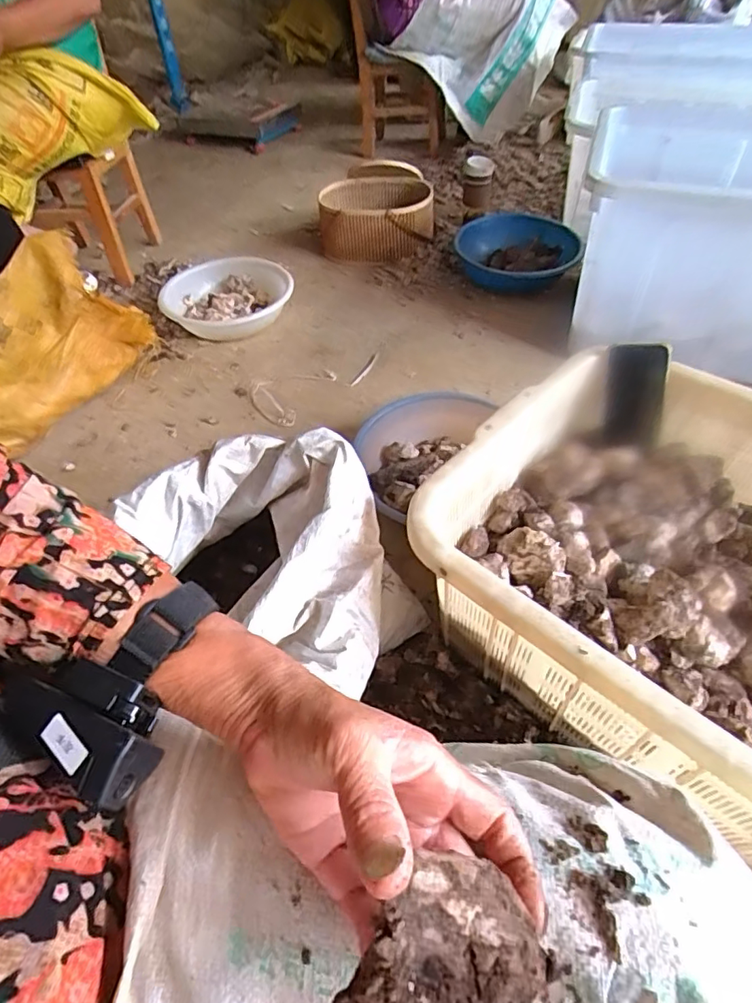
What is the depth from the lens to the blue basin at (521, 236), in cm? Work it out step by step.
Edge pixels: (454, 253), (580, 253)
Actual span across the view: about 32.6 cm
Span in the image = 580 - 454 = 126 px
Focal length: about 540 px
Depth = focal length * actual span / span in the image = 540 * 32.6 / 126 = 139.7 cm
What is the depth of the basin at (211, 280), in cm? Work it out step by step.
Edge pixels: (158, 309), (294, 285)
Actual span across the view: about 34.9 cm
Span in the image = sqrt((294 - 158)^2 + (309 - 285)^2) = 138 px
Depth = focal length * actual span / span in the image = 540 * 34.9 / 138 = 136.6 cm
